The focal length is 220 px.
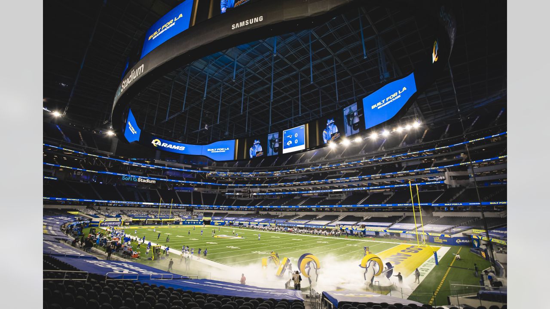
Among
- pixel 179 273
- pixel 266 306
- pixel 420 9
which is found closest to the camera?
pixel 420 9

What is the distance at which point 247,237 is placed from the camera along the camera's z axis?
105 feet

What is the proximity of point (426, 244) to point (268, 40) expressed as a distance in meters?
27.6

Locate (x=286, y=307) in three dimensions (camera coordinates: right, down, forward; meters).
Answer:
(0.31, 4.05, 5.78)

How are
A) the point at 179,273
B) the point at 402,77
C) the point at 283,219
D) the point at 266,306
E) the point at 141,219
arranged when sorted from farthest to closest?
1. the point at 283,219
2. the point at 141,219
3. the point at 179,273
4. the point at 402,77
5. the point at 266,306

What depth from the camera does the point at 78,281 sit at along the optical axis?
6664 millimetres

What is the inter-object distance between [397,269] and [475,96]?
21.4m

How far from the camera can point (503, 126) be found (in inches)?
1067

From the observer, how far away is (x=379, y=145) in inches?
1791

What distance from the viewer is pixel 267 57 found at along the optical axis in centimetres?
1869

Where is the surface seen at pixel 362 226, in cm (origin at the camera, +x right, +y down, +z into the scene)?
(1382, 1150, 3456)

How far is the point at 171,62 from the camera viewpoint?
15.9 feet

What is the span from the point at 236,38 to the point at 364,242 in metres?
29.3

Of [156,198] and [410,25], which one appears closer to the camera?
[410,25]

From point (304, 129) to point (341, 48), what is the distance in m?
10.6

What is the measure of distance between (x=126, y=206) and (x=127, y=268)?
4409 centimetres

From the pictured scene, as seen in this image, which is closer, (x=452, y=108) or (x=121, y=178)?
(x=452, y=108)

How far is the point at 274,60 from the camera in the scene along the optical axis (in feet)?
62.6

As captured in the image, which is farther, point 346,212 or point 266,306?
point 346,212

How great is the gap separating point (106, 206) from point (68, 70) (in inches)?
1380

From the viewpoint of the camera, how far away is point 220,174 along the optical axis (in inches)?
2445

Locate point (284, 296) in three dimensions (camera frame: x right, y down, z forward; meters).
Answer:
(0.37, 5.43, 8.30)

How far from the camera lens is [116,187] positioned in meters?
48.1
